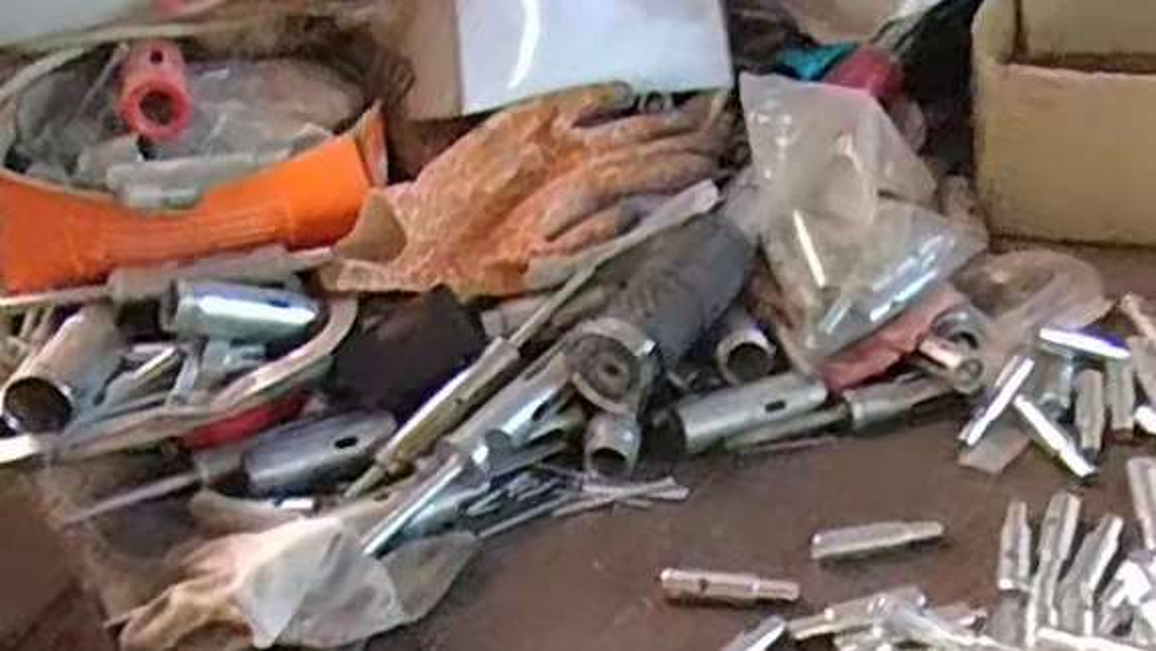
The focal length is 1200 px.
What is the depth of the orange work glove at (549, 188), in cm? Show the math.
Endpoints: (322, 283), (725, 94)
True span ≈ 22.1 cm
Span in the image = √((725 − 322)² + (283 − 94)²) = 445 px
Distance = focal length × true span ÷ span in the image = 1200 × 22.1 ÷ 445 = 59.6 cm
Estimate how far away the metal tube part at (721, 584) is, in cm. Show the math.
Endpoints: (660, 582), (800, 591)
True span ≈ 5.4 cm
Span in the image = √((800 − 660)² + (591 − 582)²) = 140 px
Distance = focal length × true span ÷ span in the image = 1200 × 5.4 ÷ 140 = 46.3 cm
